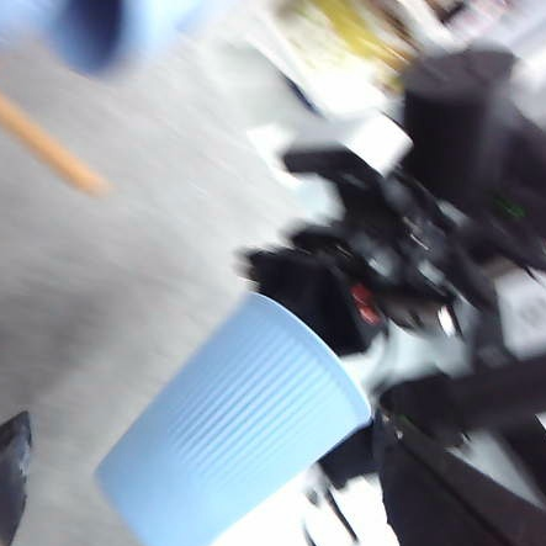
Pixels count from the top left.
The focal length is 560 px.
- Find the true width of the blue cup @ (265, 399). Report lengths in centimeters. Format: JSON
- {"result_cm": 5.7}
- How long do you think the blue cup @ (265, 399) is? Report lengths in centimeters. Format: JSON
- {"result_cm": 9.8}
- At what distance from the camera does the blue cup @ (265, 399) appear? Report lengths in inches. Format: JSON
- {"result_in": 7.9}
